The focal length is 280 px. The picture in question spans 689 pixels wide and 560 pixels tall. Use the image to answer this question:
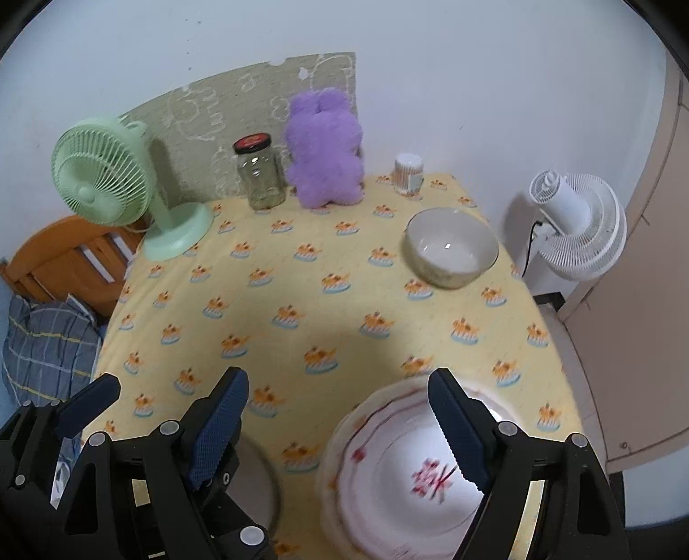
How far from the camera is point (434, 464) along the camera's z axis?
20.7 cm

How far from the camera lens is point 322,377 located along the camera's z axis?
0.298 meters

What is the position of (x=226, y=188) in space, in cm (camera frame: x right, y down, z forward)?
(-26.2, -20.9, 55.6)

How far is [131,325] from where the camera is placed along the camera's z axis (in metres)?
0.352

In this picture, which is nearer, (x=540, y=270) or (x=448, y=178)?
(x=448, y=178)

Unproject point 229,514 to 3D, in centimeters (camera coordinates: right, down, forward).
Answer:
(-3.5, 7.1, 5.6)

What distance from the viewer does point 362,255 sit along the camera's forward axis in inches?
16.35

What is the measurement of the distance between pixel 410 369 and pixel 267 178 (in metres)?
0.391

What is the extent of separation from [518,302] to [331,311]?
0.889 feet

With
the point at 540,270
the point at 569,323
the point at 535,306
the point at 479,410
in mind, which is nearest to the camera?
the point at 479,410

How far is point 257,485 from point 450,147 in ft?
2.246

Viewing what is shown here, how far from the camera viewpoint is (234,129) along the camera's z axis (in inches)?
17.98

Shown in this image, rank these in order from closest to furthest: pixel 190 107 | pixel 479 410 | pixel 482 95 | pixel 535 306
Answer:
pixel 479 410 → pixel 535 306 → pixel 190 107 → pixel 482 95

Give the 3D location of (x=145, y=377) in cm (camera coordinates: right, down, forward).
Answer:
(-28.1, 13.3, 29.7)

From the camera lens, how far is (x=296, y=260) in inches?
16.44

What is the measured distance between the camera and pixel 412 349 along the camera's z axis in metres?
0.313

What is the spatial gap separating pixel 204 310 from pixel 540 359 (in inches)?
18.70

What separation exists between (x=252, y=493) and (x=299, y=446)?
0.076 meters

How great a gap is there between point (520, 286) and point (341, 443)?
13.37 inches

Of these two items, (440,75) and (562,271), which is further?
(562,271)

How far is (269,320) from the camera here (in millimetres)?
351

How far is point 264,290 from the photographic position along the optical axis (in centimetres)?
38.4
